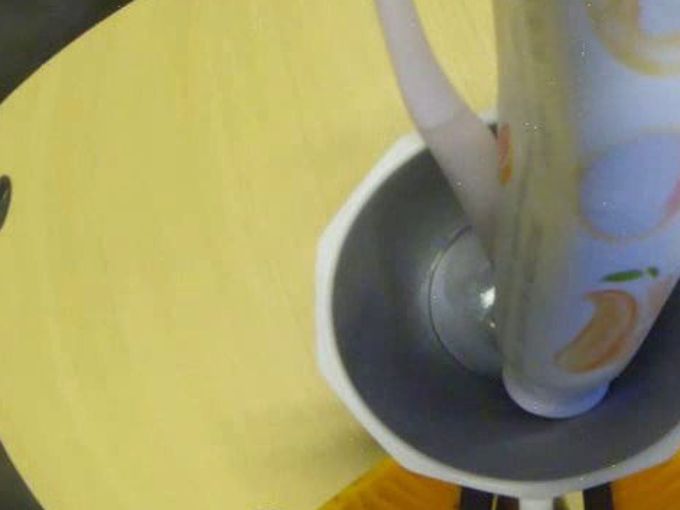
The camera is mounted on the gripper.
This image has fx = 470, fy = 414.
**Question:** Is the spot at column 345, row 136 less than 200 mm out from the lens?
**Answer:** no

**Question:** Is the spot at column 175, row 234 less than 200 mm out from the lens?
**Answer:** no

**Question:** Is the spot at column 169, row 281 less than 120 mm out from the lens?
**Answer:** no

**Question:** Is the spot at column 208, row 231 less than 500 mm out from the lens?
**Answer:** yes

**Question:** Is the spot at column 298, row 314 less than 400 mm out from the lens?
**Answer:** yes

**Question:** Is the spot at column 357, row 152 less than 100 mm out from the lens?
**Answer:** no

